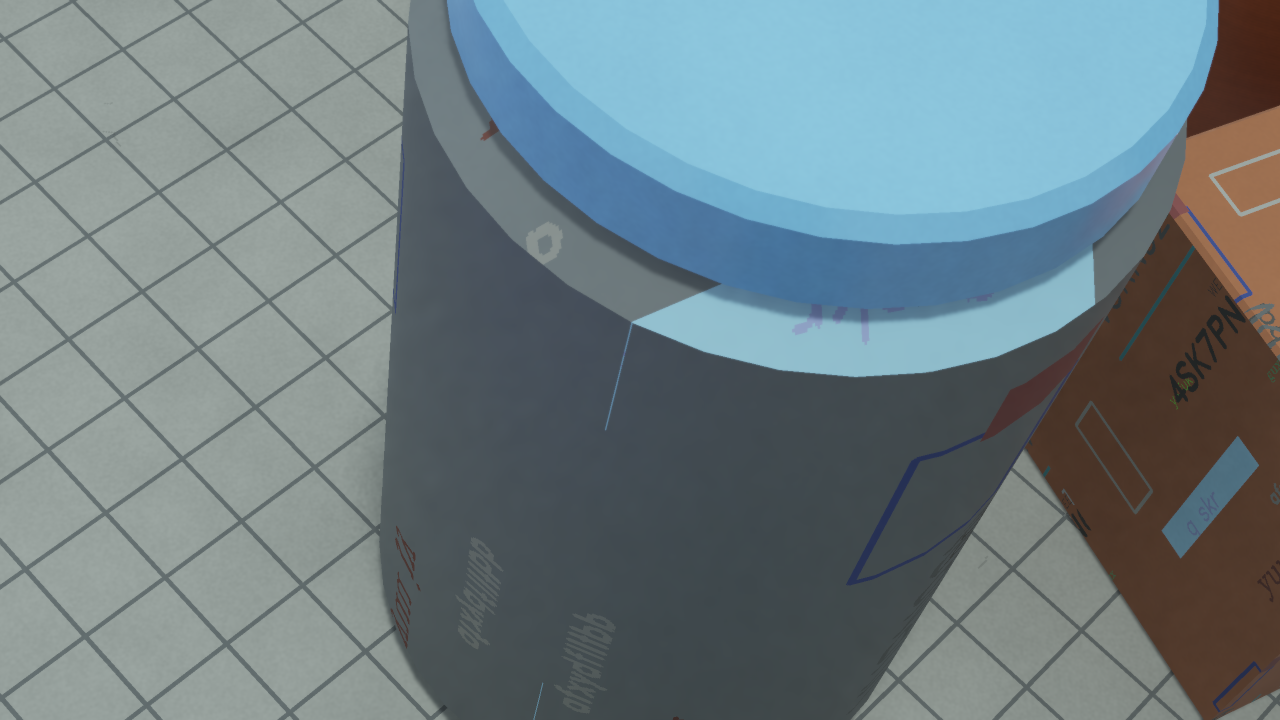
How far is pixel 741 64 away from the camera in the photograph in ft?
0.614

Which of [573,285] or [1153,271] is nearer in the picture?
[573,285]

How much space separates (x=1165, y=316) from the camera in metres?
0.299

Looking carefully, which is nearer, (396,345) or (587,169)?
(587,169)

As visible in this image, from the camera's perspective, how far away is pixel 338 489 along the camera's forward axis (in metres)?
0.327

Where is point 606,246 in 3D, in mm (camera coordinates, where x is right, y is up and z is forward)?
(-3, 11, 193)

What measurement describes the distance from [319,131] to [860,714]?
0.491 ft

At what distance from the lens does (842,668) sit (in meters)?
0.271

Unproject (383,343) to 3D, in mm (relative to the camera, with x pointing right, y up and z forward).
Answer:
(-46, 3, 343)

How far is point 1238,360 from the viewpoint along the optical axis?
0.939 feet

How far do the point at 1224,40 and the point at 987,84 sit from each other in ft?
0.635

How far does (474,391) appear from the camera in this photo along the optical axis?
226 millimetres

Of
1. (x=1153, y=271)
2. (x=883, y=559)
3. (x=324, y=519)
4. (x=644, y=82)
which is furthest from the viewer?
(x=324, y=519)

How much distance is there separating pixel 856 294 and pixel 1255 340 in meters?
0.116

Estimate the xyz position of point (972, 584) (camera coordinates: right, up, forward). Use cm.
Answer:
(5.8, -3.9, 33.4)

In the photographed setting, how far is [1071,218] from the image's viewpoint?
187 millimetres

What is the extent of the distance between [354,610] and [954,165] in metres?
0.164

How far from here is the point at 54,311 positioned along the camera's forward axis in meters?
0.338

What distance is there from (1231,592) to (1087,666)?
0.106 ft

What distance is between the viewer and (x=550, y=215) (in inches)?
7.69

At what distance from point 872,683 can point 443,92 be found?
13.5 centimetres

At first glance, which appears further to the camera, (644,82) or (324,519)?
(324,519)

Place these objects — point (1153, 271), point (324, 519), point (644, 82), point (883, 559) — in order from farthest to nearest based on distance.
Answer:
point (324, 519) → point (1153, 271) → point (883, 559) → point (644, 82)
